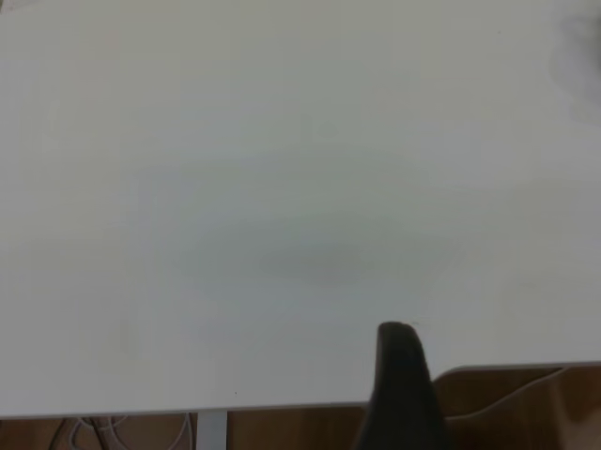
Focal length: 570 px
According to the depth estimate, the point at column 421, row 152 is 0.51 m from the camera.
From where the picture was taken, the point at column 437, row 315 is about 0.45 m away.
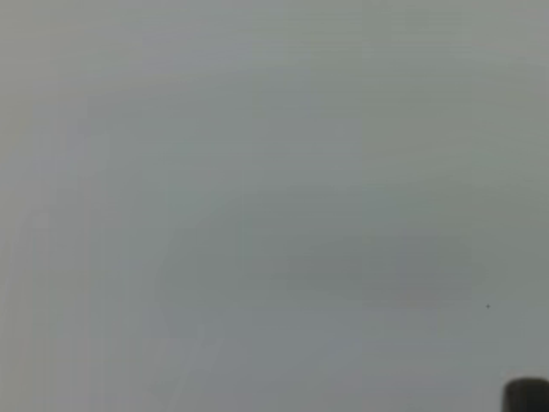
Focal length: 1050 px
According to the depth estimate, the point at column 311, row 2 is 0.53 m from the camera.
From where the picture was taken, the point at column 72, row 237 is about 0.49 m away.
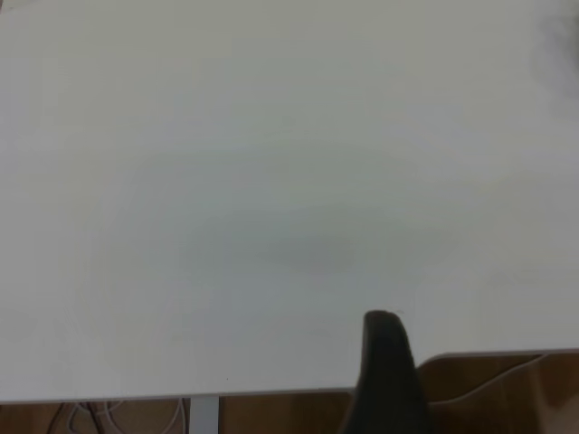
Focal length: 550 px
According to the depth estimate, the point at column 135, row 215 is 0.49 m from the camera.
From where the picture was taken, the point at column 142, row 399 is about 0.43 m away.
